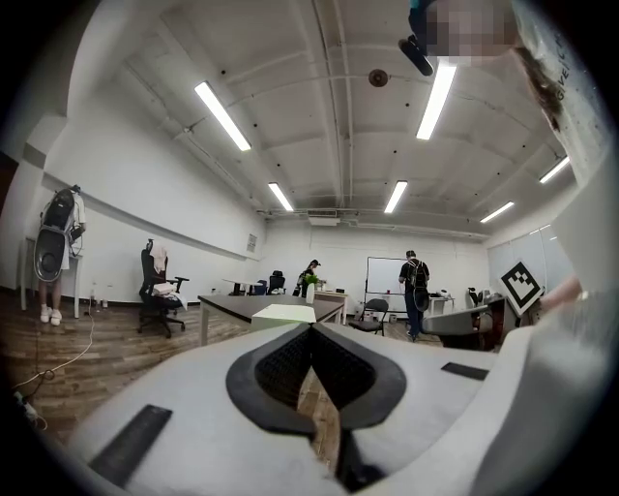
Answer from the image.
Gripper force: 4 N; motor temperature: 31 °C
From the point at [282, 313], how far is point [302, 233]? Approx. 4.75 m
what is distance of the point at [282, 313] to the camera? Approx. 0.64 m
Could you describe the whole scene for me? A wide, rounded view shows a large white room with a wood-look floor, long ceiling lights, desks and office chairs. Several people are around the room, some standing near tables and one close to the camera at the right with their face blurred out. A pale gripper with dark ridged jaws fills the foreground.
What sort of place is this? It is a large white-walled indoor workspace with desks and a wood-look floor.
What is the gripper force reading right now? 4 N
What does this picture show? It shows a fisheye view past a gripper's dark jaws into a bright room with people, desks and chairs.
